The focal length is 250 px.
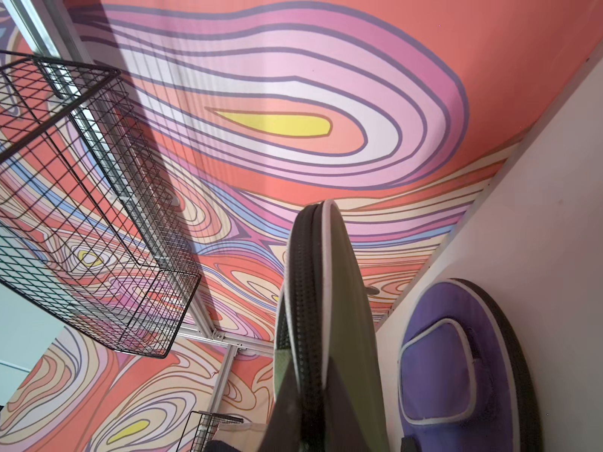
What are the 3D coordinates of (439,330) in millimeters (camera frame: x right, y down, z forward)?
(141, 100, 254)

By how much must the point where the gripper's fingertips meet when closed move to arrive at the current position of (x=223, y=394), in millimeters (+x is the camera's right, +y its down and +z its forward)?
(-238, 423, 676)

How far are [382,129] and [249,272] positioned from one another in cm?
40.5

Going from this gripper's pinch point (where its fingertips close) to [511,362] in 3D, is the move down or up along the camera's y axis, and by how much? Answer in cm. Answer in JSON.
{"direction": "down", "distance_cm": 4.0}

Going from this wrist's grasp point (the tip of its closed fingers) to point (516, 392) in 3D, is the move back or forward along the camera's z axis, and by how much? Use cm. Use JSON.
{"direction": "forward", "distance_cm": 7.1}

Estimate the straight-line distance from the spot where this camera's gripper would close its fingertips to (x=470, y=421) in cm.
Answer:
19.0

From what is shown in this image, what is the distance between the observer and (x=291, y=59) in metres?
0.247

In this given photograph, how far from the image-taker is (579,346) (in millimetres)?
146

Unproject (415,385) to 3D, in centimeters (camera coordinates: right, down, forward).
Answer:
(12.5, 16.3, 27.3)

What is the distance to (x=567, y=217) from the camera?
169mm

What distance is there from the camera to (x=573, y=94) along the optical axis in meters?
0.180

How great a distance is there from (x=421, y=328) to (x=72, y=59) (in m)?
0.460

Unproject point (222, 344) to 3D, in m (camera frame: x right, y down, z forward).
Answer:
(-0.262, 0.366, 0.852)

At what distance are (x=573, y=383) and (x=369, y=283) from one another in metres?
0.348

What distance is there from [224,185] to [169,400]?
2.309 ft

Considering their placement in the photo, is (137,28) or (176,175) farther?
(176,175)

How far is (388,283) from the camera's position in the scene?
47.5 centimetres

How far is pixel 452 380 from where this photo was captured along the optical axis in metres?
0.218

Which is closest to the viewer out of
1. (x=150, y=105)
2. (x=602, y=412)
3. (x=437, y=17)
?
(x=602, y=412)

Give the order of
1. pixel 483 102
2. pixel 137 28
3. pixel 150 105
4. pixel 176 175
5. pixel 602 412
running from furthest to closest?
pixel 176 175 → pixel 150 105 → pixel 137 28 → pixel 483 102 → pixel 602 412

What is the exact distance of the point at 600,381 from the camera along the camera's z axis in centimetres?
13.3

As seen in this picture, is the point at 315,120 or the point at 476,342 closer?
the point at 476,342

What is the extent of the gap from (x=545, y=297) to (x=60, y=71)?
45.3 centimetres

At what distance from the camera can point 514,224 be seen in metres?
0.214

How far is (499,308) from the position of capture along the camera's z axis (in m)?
0.209

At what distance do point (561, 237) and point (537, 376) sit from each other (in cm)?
9.0

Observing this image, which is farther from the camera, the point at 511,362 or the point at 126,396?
the point at 126,396
